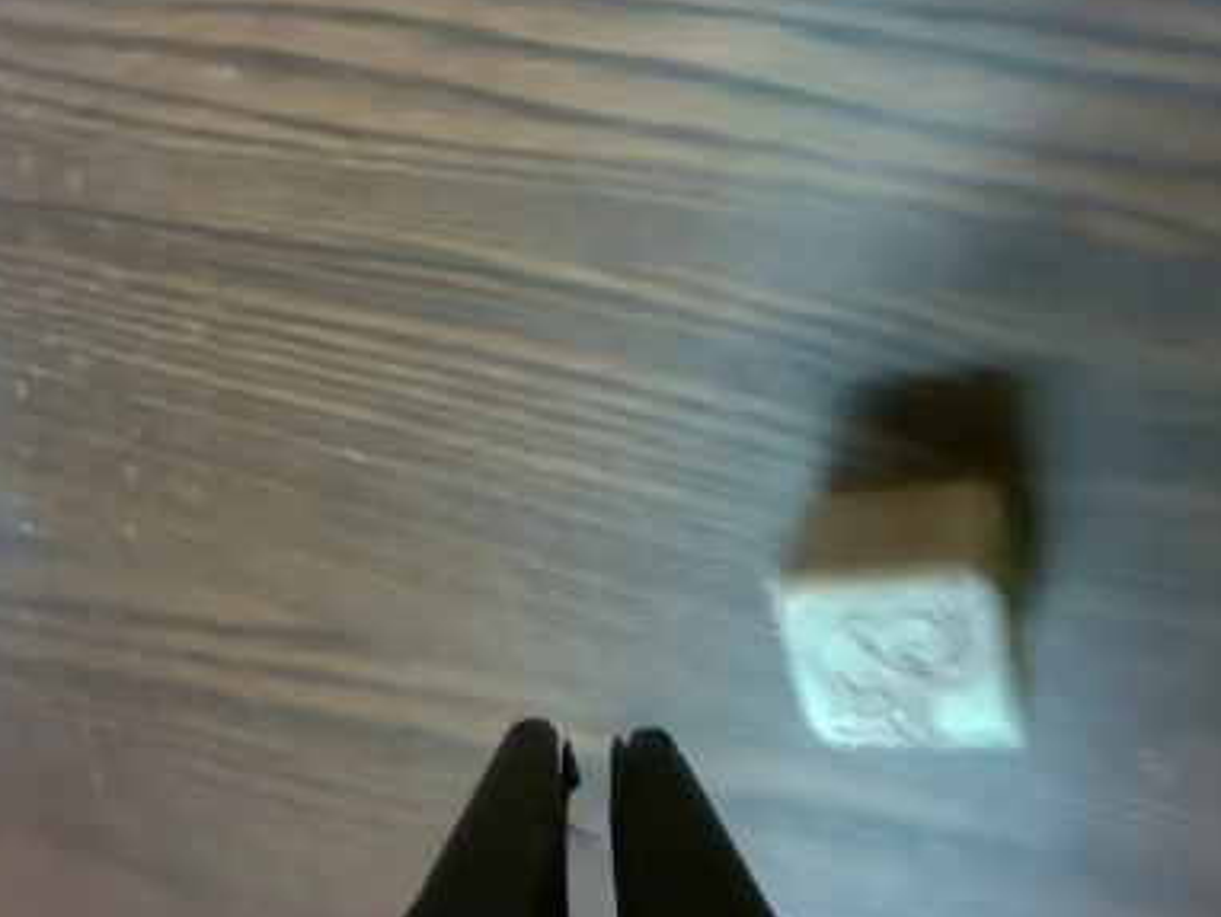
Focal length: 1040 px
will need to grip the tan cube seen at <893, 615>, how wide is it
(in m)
0.032 m
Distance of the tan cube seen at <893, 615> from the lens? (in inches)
5.7 in
